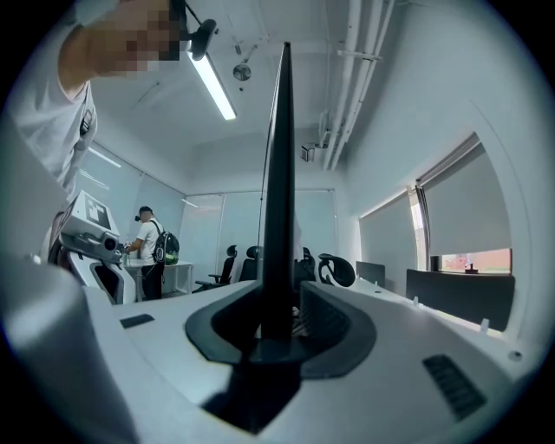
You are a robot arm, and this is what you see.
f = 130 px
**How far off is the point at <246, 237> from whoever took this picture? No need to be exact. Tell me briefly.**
2.5 m.

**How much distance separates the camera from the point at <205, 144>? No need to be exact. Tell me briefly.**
3.1 m or so.

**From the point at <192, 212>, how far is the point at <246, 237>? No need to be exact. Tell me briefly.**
Best guess: 1.6 m.

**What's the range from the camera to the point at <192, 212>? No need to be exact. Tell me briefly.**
2.8 m from the camera.

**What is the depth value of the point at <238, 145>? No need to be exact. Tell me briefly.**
2.9 m or so.

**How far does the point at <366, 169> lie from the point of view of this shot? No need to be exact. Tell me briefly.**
1.7 m or so.

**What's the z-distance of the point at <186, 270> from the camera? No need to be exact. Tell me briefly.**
2.4 m or so.

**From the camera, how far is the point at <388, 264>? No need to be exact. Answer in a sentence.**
It's roughly 1.3 m from the lens.

